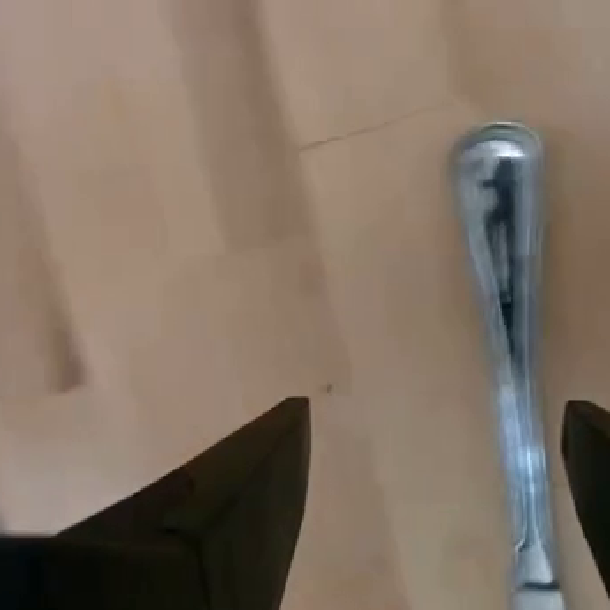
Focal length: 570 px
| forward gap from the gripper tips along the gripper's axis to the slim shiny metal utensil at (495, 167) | 3.8 cm. |
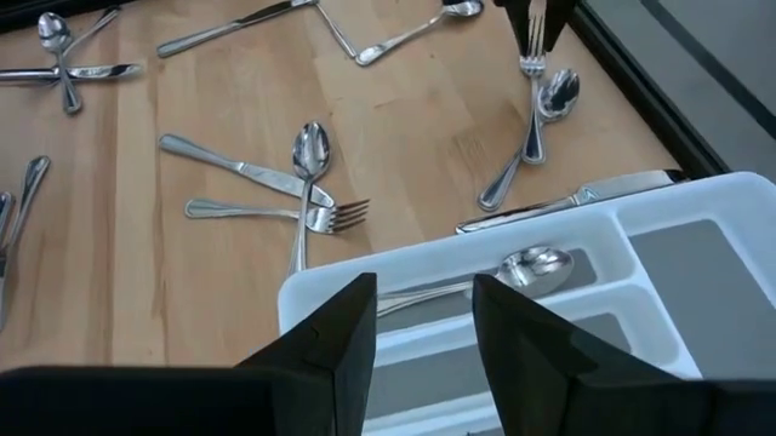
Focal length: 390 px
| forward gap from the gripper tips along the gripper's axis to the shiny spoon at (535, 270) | 17.6 cm. |
